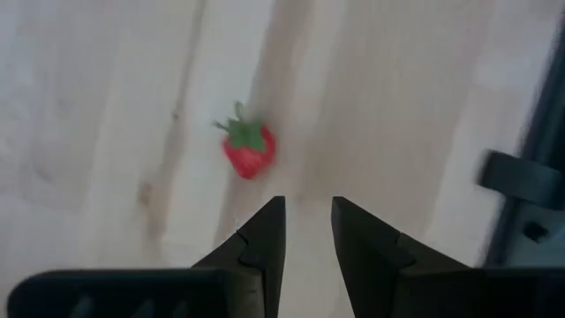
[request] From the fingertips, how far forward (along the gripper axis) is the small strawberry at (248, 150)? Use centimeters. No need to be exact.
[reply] 6
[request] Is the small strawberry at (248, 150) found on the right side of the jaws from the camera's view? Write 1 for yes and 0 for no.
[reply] 0
